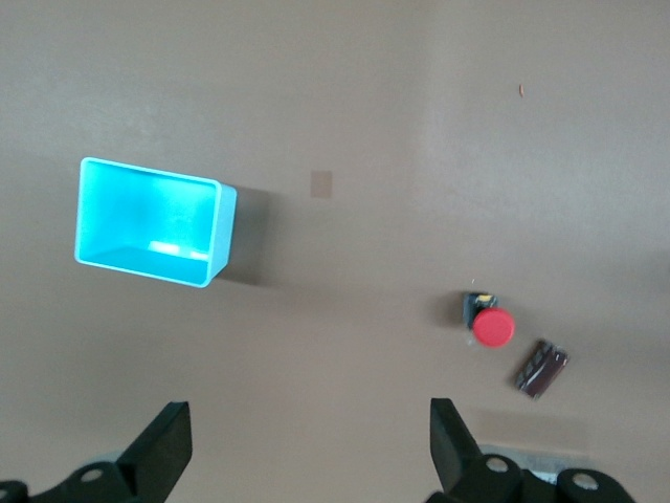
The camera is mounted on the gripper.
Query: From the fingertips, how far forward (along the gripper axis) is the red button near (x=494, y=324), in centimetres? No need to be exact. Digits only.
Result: 22
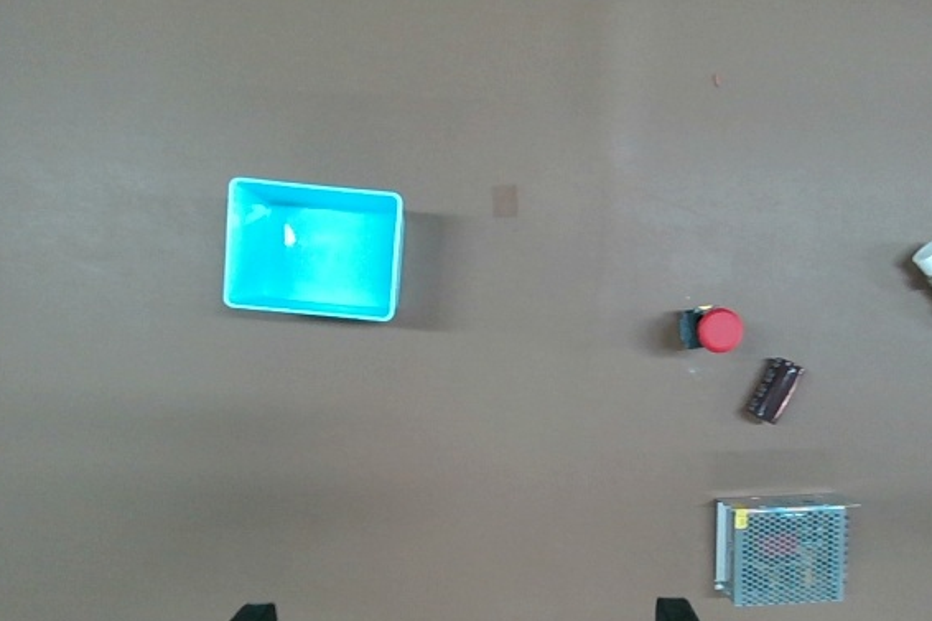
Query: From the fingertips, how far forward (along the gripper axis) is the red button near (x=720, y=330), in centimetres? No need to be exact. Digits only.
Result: 39
